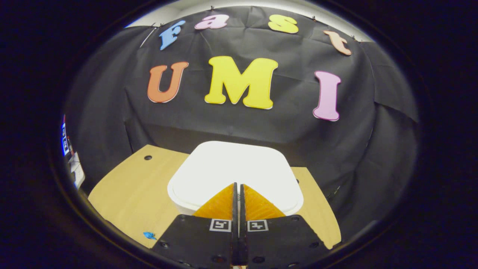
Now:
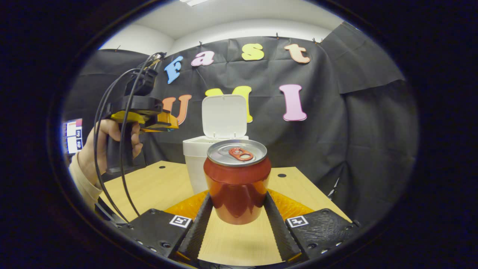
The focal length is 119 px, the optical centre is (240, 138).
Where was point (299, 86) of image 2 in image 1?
[338, 79]
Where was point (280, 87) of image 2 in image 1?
[315, 72]
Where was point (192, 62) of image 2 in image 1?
[197, 26]
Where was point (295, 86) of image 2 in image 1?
[333, 77]
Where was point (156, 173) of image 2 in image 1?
[142, 169]
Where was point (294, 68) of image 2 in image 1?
[334, 55]
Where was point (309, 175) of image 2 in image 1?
[317, 178]
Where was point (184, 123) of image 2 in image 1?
[175, 98]
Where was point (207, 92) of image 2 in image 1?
[211, 60]
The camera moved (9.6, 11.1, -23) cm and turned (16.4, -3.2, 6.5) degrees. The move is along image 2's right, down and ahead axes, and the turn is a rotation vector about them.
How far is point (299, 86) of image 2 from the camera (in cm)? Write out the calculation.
In image 1: (338, 79)
Lens distortion: too large to triangulate
Depth by eye ≈ 69.7 cm
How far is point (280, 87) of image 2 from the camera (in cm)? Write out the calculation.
In image 1: (315, 72)
Lens distortion: too large to triangulate
Depth by eye ≈ 74.2 cm
